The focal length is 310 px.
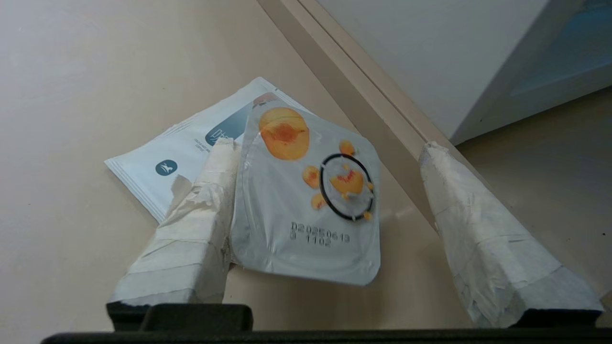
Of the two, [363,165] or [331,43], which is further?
[331,43]

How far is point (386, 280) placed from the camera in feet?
0.550

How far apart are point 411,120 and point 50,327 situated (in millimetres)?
219

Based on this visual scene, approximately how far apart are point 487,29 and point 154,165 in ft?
0.640

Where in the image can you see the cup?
(306, 200)

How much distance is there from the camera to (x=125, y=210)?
17.5cm

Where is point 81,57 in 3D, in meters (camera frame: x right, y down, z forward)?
(-0.183, -0.094, 0.251)

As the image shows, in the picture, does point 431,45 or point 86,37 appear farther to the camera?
point 86,37

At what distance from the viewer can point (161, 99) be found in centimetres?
23.1

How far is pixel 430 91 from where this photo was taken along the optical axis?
193mm

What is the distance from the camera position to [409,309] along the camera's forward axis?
0.160 meters

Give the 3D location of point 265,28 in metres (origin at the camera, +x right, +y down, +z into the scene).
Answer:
(-0.040, -0.141, 0.302)

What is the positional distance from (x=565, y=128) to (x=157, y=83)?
1.105 ft

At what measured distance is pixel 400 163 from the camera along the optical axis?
194 millimetres

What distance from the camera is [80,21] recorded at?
0.281m

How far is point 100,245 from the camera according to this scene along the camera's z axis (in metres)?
0.162

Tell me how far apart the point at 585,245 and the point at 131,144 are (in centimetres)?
30.2

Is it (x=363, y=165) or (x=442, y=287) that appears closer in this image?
(x=363, y=165)
